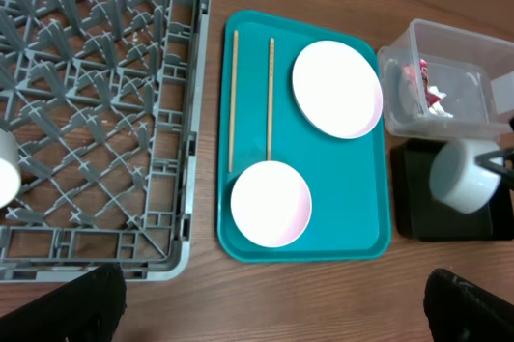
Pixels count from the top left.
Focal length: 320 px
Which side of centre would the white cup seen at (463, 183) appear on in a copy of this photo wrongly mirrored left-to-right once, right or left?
left
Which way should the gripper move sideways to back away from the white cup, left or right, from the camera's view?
left
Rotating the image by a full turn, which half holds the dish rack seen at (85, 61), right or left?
left
